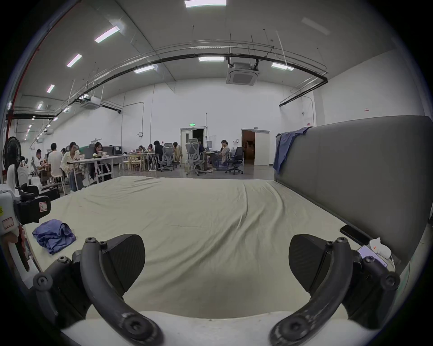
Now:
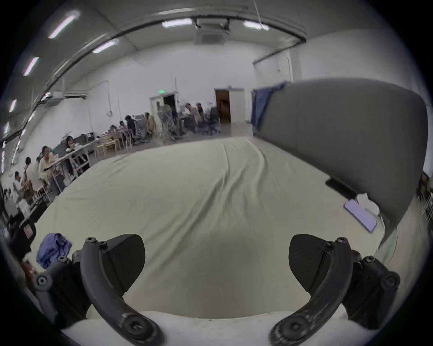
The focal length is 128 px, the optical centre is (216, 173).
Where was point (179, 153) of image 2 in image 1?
[201, 188]
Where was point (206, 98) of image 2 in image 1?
[233, 137]
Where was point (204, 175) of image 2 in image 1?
[222, 213]
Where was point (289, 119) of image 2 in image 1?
[310, 165]
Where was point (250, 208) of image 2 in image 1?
[262, 250]
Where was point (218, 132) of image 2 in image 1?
[241, 173]
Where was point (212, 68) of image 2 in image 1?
[241, 108]
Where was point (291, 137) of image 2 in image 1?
[310, 183]
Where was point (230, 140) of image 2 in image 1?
[252, 182]
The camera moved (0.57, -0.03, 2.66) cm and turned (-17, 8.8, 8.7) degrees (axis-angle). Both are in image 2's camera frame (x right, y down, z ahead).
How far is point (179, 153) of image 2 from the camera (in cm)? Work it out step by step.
In image 1: (201, 188)
Lens distortion: small
Without the rotation = (201, 188) rotated by (17, -8.8, -8.7) degrees = (180, 153)
Shift in x = 180 - 179 = 1 px, too small to triangulate
Depth by eye ≈ 98.8 cm
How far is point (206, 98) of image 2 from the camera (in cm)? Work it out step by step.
In image 1: (233, 137)
Lens distortion: too large to triangulate
Depth by eye ≈ 608.6 cm
